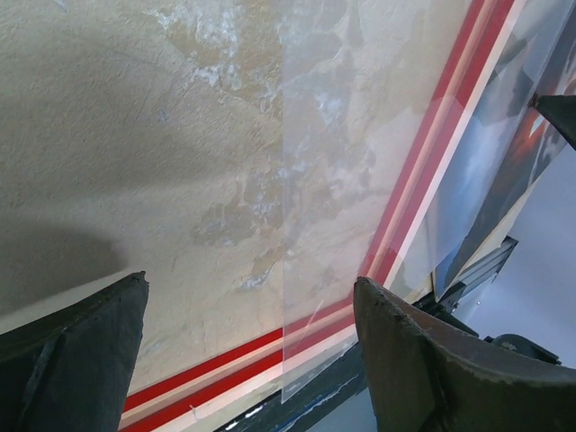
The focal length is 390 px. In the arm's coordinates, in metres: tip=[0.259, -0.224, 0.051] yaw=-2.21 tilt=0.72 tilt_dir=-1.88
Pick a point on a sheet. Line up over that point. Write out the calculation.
Sheet: pixel (334, 180)
Going straight down, the gripper lands at: (198, 234)
Gap right in the picture: about 0.088 m
Gap up in the picture: about -0.004 m
Picture right, in the arm's axes = (cos(yaw), sin(yaw)) = (cos(-2.21), sin(-2.21)) = (-0.597, -0.803)
Picture up, in the arm's axes = (-sin(yaw), cos(yaw)) = (0.803, -0.597)
Move = gap right * picture right + gap up * picture up = 0.088 * (-0.597, -0.803) + (-0.004) * (0.803, -0.597) = (-0.056, -0.068) m
Target = tip + move = (0.259, -0.224) + (-0.056, -0.068) = (0.203, -0.292) m
Distance to move = sqrt((-0.056)^2 + (-0.068)^2) = 0.088 m
Lined up before moving (within 0.02 m)? 0.088 >= 0.02, so no
